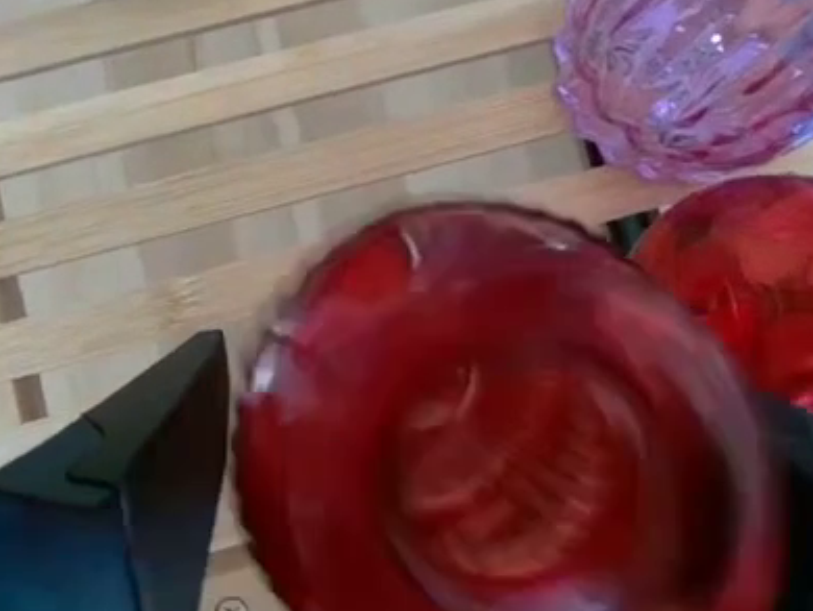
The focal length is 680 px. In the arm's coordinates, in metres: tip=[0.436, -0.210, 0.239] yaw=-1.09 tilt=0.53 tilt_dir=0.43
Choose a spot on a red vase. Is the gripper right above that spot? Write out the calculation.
Red vase: at (507, 478)
Spot straight below the gripper: (418, 377)
Gap right in the image ~ 0.004 m
Gap up in the image ~ -0.011 m
Image right, in the arm's axes = (cos(yaw), sin(yaw)) = (cos(-1.09), sin(-1.09)) = (0.462, -0.887)
Image up, in the arm's axes = (-sin(yaw), cos(yaw)) = (0.887, 0.462)
Move = gap right * image right + gap up * image up = 0.004 * (0.462, -0.887) + (-0.011) * (0.887, 0.462) = (-0.008, -0.009) m
Goal = tip + move = (0.436, -0.210) + (-0.008, -0.009) = (0.428, -0.219) m
Length of the move = sqrt((-0.008)**2 + (-0.009)**2) = 0.012 m
Lined up (within 0.02 m)? 0.012 < 0.02, so yes
